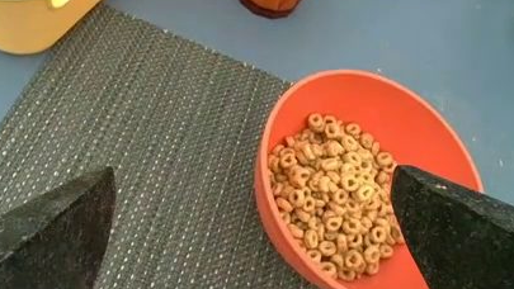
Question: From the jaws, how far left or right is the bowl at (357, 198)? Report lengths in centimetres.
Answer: 7.6 cm to the right, roughly.

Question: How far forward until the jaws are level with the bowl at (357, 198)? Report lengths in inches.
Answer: Looks like 5.2 in.

